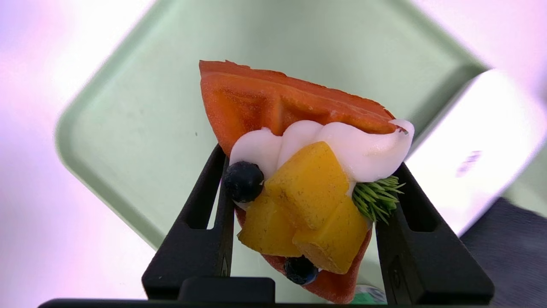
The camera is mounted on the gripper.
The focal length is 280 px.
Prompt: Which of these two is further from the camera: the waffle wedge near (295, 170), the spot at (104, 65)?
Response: spot at (104, 65)

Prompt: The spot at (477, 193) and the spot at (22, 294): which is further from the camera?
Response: spot at (22, 294)

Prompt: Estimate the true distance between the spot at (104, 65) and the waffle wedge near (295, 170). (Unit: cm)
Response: 21.9

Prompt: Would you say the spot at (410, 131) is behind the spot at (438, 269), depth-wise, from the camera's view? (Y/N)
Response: Y

